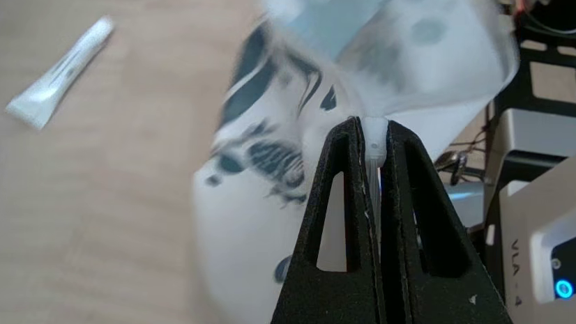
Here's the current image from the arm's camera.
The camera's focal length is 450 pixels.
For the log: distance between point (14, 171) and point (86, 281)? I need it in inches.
2.9 inches.
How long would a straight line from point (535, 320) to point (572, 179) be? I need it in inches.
4.8 inches.
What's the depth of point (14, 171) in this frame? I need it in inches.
10.0 inches.
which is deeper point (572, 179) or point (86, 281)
Point (572, 179).
